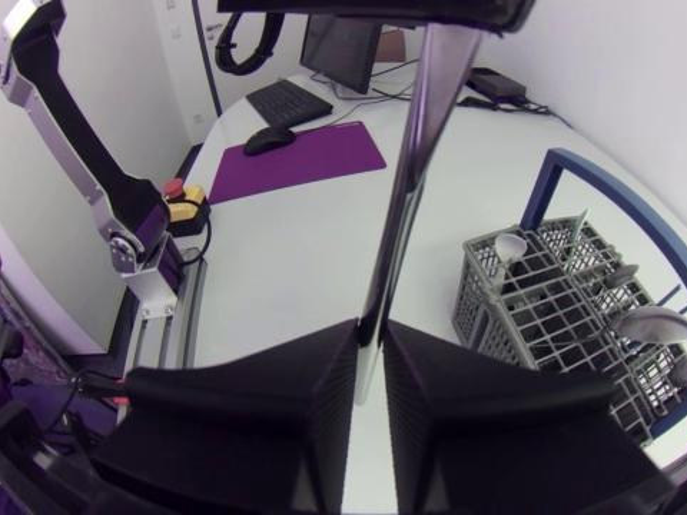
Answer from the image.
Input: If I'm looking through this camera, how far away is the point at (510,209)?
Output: 46.9 cm
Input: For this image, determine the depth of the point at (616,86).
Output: 47.2 cm
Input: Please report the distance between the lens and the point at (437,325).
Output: 34.7 cm
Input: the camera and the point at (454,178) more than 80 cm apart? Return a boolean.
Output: false
